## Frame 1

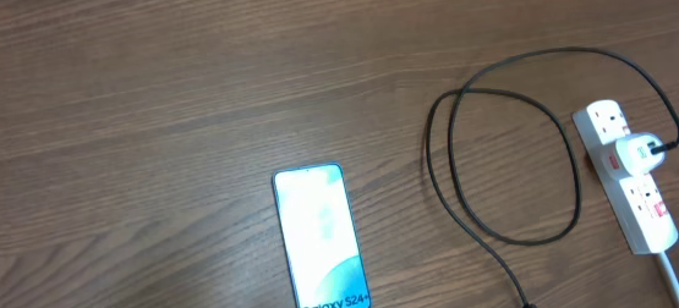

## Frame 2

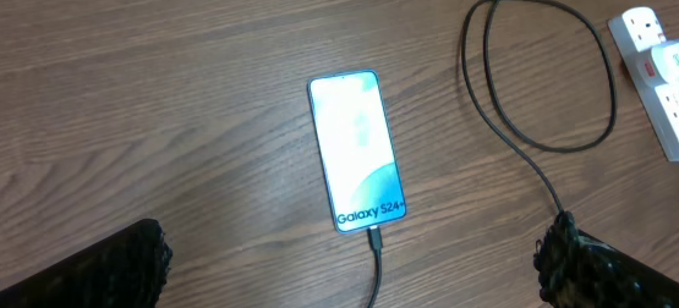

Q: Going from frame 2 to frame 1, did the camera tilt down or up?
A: Up.
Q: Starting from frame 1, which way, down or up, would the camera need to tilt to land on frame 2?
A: Down.
